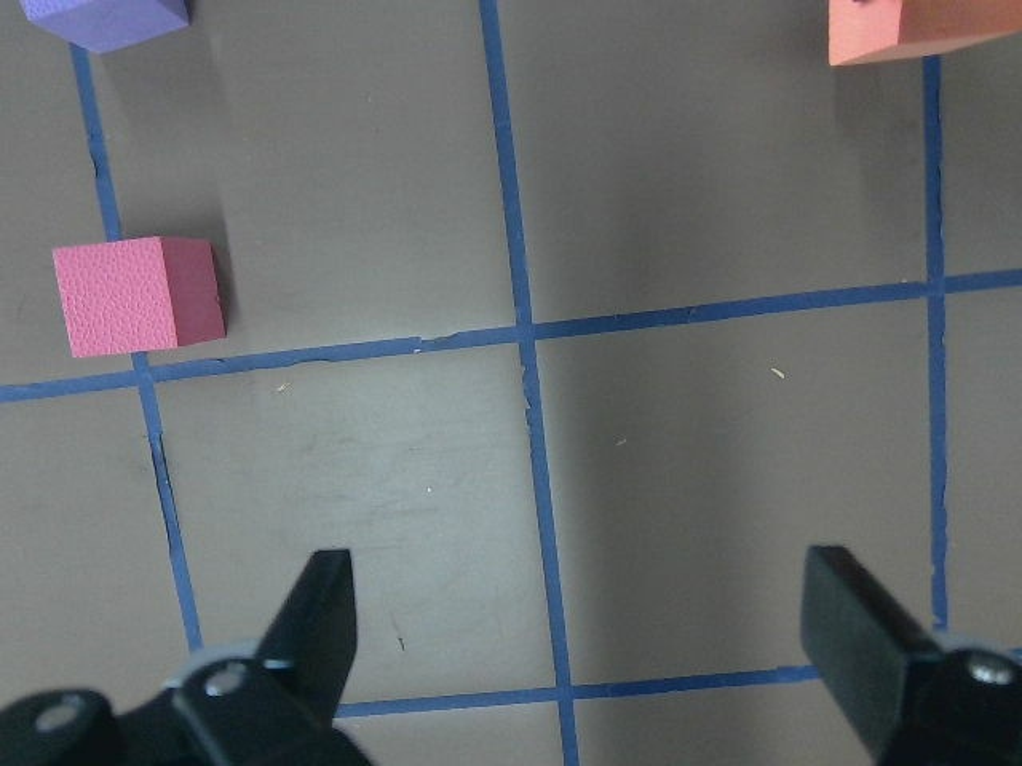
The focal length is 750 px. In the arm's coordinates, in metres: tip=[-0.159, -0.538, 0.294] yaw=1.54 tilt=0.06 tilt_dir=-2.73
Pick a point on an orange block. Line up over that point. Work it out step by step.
Orange block: at (871, 31)
Going straight down, the gripper lands at: (567, 371)
Gap right in the picture ≈ 0.146 m
Gap up in the picture ≈ 0.171 m
Picture right, in the arm's axes = (cos(yaw), sin(yaw)) = (cos(1.54), sin(1.54)) = (0.031, 1.000)
Picture up, in the arm's axes = (-sin(yaw), cos(yaw)) = (-1.000, 0.031)
Move = gap right × picture right + gap up × picture up = 0.146 × (0.031, 1.000) + 0.171 × (-1.000, 0.031) = (-0.166, 0.151) m
New position = tip + move = (-0.159, -0.538) + (-0.166, 0.151) = (-0.325, -0.387) m
Length of the move = √((-0.166)² + 0.151²) = 0.224 m
Lined up to begin with (within 0.02 m)? 0.224 ≥ 0.02, so no
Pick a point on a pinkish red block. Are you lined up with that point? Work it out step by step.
Pinkish red block: at (133, 294)
Going straight down, the gripper lands at: (567, 371)
Gap right in the picture ≈ -0.228 m
Gap up in the picture ≈ 0.053 m
Picture right, in the arm's axes = (cos(yaw), sin(yaw)) = (cos(1.54), sin(1.54)) = (0.031, 1.000)
Picture up, in the arm's axes = (-sin(yaw), cos(yaw)) = (-1.000, 0.031)
Move = gap right × picture right + gap up × picture up = -0.228 × (0.031, 1.000) + 0.053 × (-1.000, 0.031) = (-0.060, -0.226) m
New position = tip + move = (-0.159, -0.538) + (-0.060, -0.226) = (-0.219, -0.764) m
Length of the move = √((-0.060)² + (-0.226)²) = 0.234 m
Lined up (within 0.02 m)? 0.234 ≥ 0.02, so no
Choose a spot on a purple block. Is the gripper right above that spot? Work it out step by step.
Purple block: at (98, 24)
Going straight down, the gripper lands at: (567, 371)
Gap right in the picture ≈ -0.245 m
Gap up in the picture ≈ 0.195 m
Picture right, in the arm's axes = (cos(yaw), sin(yaw)) = (cos(1.54), sin(1.54)) = (0.031, 1.000)
Picture up, in the arm's axes = (-sin(yaw), cos(yaw)) = (-1.000, 0.031)
Move = gap right × picture right + gap up × picture up = -0.245 × (0.031, 1.000) + 0.195 × (-1.000, 0.031) = (-0.203, -0.239) m
New position = tip + move = (-0.159, -0.538) + (-0.203, -0.239) = (-0.362, -0.777) m
Length of the move = √((-0.203)² + (-0.239)²) = 0.314 m
Lined up (within 0.02 m)? 0.314 ≥ 0.02, so no
